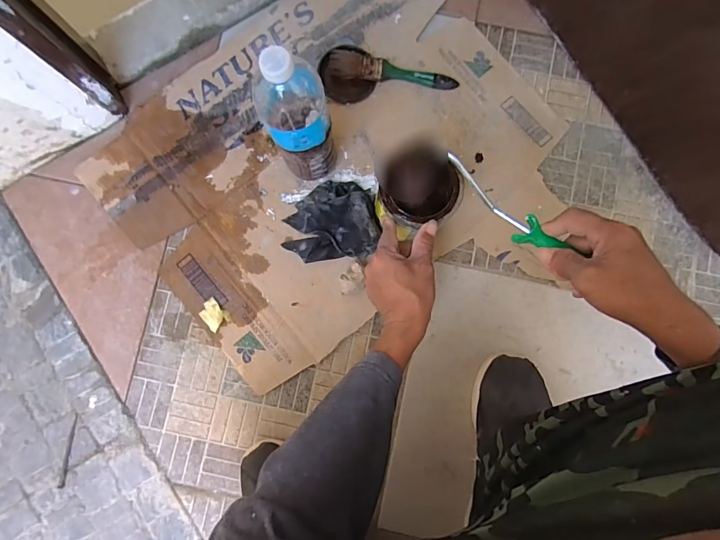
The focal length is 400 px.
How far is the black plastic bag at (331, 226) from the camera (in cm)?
59.6
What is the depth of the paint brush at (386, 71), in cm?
62.1
